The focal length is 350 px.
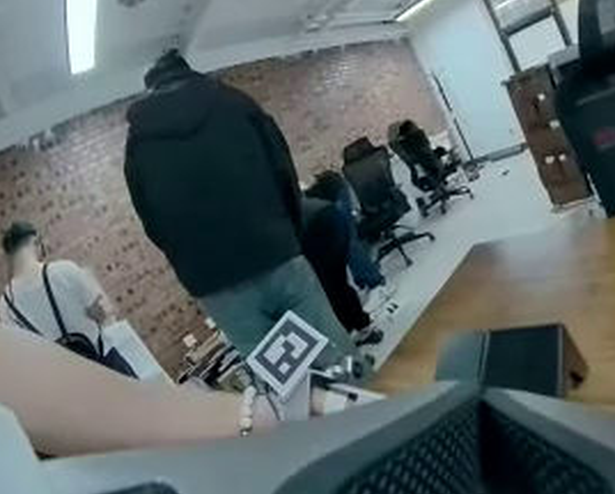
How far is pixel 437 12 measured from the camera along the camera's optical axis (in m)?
3.844

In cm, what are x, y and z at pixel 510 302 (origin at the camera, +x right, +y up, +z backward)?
(26.6, -8.2, -41.3)

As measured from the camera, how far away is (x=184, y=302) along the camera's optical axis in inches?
125.13

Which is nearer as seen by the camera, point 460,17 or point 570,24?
point 570,24

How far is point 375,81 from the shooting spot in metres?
4.202

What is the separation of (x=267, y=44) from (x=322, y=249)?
2.993 meters

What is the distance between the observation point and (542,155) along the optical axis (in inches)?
60.56

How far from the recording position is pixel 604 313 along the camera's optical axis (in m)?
0.276

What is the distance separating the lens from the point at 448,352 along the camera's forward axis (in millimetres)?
296

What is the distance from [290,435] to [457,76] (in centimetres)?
498.1

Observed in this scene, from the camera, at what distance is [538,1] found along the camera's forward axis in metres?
2.903

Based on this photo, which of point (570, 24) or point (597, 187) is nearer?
point (597, 187)

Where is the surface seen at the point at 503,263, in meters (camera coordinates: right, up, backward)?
(0.316, -0.032, -0.511)

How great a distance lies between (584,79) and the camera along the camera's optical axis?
1.364 ft

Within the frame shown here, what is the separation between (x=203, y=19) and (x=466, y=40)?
3.134 m

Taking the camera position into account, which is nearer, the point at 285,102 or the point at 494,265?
the point at 494,265

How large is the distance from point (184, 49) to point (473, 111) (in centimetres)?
351.2

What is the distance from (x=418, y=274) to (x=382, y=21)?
373.6 cm

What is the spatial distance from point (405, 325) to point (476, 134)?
11.577 feet

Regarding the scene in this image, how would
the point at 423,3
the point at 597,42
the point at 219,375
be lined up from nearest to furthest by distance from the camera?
the point at 597,42 < the point at 219,375 < the point at 423,3

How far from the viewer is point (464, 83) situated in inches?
158.47

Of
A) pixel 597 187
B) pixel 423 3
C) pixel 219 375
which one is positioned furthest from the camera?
pixel 423 3

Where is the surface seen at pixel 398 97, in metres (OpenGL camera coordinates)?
(1.089, 2.008, -4.350)
